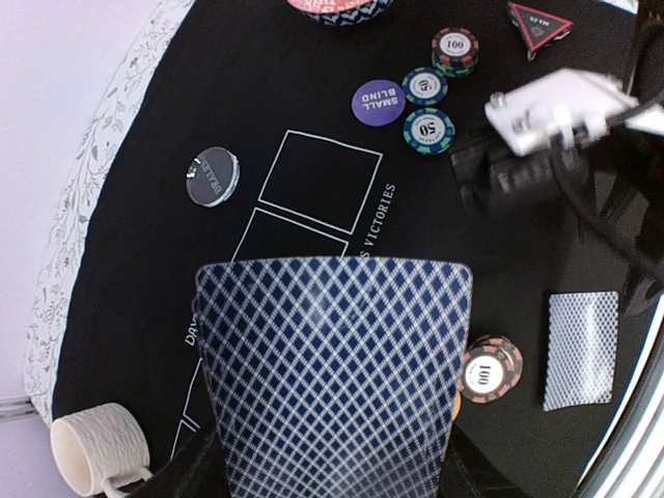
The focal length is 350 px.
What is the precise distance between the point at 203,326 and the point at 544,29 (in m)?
0.34

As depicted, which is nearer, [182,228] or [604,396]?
[604,396]

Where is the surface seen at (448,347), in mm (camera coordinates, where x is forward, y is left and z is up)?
(67, -24, -21)

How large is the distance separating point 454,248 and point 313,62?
0.721ft

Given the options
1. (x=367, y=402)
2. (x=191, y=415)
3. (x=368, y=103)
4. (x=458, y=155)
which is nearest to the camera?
(x=367, y=402)

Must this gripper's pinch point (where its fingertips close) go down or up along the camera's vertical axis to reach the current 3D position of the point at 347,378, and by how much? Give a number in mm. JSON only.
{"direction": "up", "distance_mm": 24}

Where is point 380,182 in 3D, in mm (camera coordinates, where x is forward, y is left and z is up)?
(278, -41, 50)

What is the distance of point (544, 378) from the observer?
0.704ft

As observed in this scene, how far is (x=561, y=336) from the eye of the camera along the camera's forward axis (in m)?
0.21

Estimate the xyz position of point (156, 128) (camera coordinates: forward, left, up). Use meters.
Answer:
(0.378, 0.209, 0.141)

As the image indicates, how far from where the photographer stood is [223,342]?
0.234 ft

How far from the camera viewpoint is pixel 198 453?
0.07 meters

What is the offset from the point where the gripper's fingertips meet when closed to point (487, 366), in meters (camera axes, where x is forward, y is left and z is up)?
(0.115, -0.104, -0.029)

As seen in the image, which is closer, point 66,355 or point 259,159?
point 259,159

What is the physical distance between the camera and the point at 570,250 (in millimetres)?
221

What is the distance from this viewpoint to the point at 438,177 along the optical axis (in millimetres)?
263

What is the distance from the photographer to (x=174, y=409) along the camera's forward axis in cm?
31.7

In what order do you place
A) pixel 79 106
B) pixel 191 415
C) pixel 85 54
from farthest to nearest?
pixel 79 106 → pixel 85 54 → pixel 191 415

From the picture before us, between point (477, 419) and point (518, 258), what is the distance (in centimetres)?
12.4

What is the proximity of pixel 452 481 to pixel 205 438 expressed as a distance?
0.06m

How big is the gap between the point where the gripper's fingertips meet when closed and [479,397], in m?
0.16

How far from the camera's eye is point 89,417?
0.965ft

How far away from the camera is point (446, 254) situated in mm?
253

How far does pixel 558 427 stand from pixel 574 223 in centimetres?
15.5

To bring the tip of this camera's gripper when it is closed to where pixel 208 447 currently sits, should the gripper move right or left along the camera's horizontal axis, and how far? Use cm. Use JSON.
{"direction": "left", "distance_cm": 2.8}

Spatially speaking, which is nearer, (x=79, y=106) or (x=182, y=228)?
(x=182, y=228)

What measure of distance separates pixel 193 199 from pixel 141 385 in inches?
8.47
